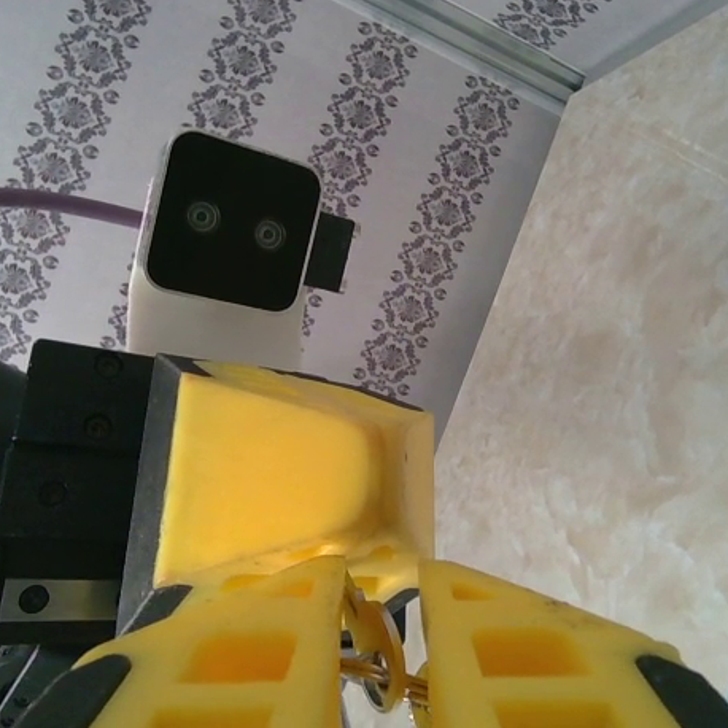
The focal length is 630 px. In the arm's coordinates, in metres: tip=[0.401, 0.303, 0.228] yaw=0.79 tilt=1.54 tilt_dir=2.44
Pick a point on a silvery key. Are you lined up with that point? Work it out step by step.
Silvery key: pixel (380, 641)
Spot straight below the gripper: (387, 589)
Offset right in the image ≈ -0.003 m
Offset up in the image ≈ -0.007 m
Image right, in the arm's axes = (cos(yaw), sin(yaw)) = (cos(0.79), sin(0.79)) = (0.704, 0.710)
Image up, in the arm's axes = (-sin(yaw), cos(yaw)) = (-0.710, 0.704)
Move = offset right × image right + offset up × image up = -0.003 × (0.704, 0.710) + (-0.007) × (-0.710, 0.704) = (0.003, -0.007) m
New position = tip + move = (0.401, 0.303) + (0.003, -0.007) = (0.404, 0.296) m
Length of the move = √(0.003² + (-0.007)²) = 0.008 m
Lined up (within 0.02 m)? 0.008 < 0.02, so yes
